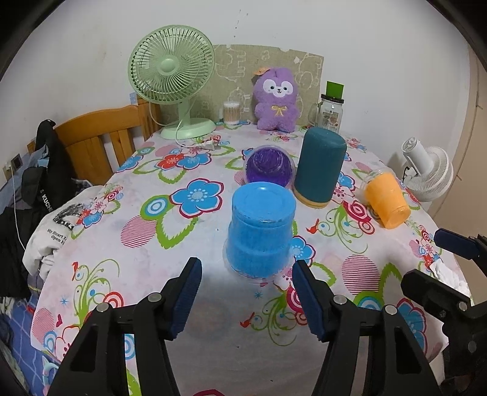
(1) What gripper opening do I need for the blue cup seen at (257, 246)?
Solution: approx. 0.055 metres
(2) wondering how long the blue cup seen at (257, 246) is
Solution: approx. 0.093 metres
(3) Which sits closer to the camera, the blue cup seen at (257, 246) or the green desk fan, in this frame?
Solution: the blue cup
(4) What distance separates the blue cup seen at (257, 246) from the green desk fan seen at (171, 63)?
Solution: approx. 0.426 metres
